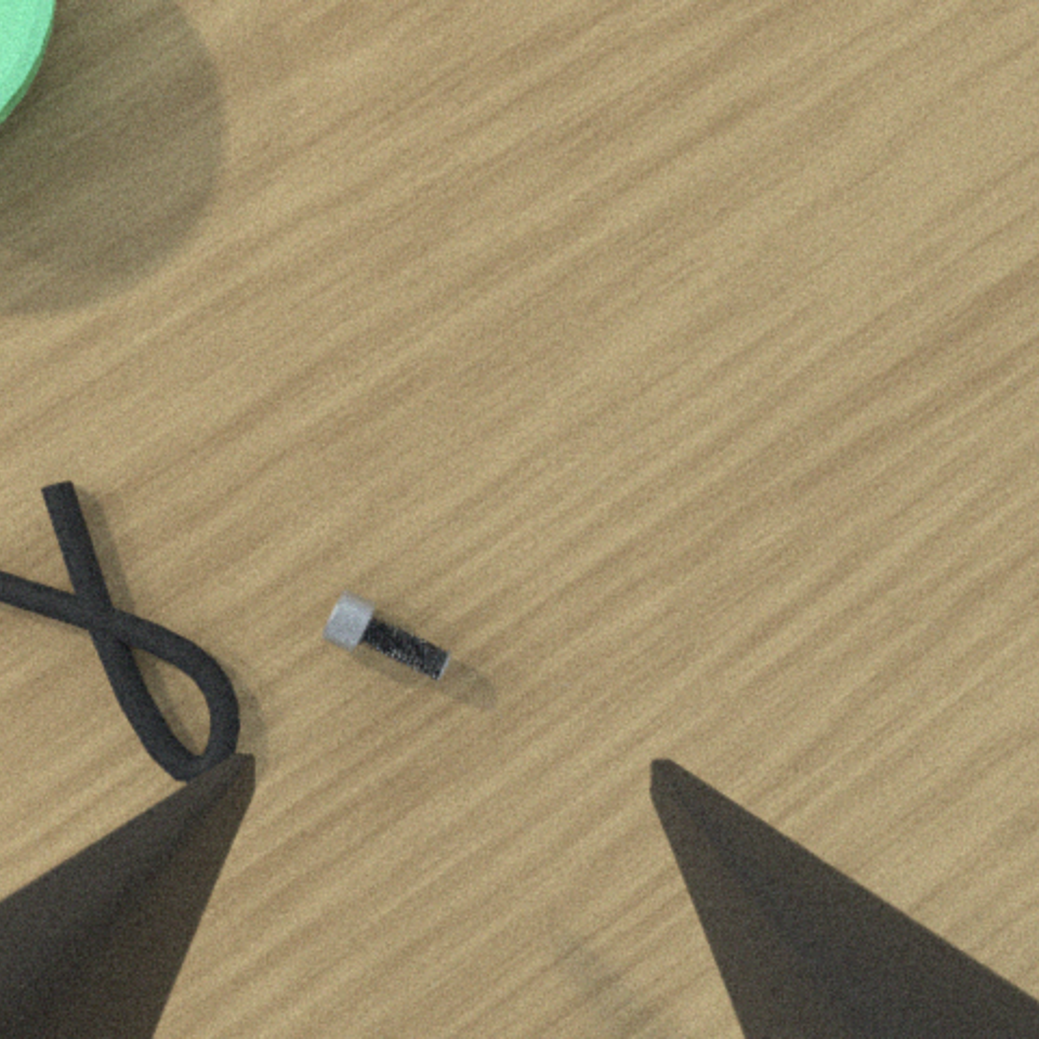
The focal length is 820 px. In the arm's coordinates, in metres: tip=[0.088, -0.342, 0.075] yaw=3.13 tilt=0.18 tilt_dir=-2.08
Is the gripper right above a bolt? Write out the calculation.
Bolt: pixel (388, 637)
Going straight down, the gripper lands at: (434, 708)
Error right in the picture ≈ -0.011 m
Error up in the picture ≈ 0.018 m
Picture right, in the arm's axes = (cos(yaw), sin(yaw)) = (cos(3.13), sin(3.13)) = (-1.000, 0.012)
Picture up, in the arm's axes = (-sin(yaw), cos(yaw)) = (-0.012, -1.000)
Move = error right × picture right + error up × picture up = -0.011 × (-1.000, 0.012) + 0.018 × (-0.012, -1.000) = (0.011, -0.018) m
Goal = tip + move = (0.088, -0.342) + (0.011, -0.018) = (0.099, -0.360) m
Distance to move = √(0.011² + (-0.018)²) = 0.021 m
Lined up (within 0.02 m)? 0.021 ≥ 0.02, so no
